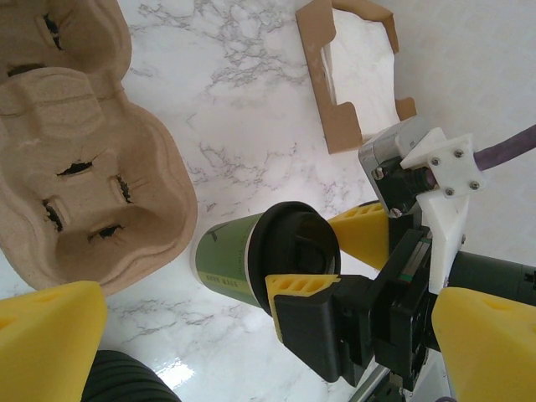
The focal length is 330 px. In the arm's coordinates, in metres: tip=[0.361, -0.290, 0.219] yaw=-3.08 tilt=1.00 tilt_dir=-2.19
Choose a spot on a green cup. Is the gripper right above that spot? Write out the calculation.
Green cup: at (287, 239)
Spot straight below the gripper: (117, 282)
Error right in the picture ≈ 0.095 m
Error up in the picture ≈ 0.028 m
Picture right, in the arm's axes = (cos(yaw), sin(yaw)) = (cos(-3.08), sin(-3.08)) = (-0.998, -0.062)
Picture up, in the arm's axes = (-sin(yaw), cos(yaw)) = (0.062, -0.998)
Move = error right × picture right + error up × picture up = 0.095 × (-0.998, -0.062) + 0.028 × (0.062, -0.998) = (-0.093, -0.034) m
New position = tip + move = (0.361, -0.290) + (-0.093, -0.034) = (0.268, -0.324) m
Distance to move = √((-0.093)² + (-0.034)²) = 0.099 m
Lined up (within 0.02 m)? 0.099 ≥ 0.02, so no
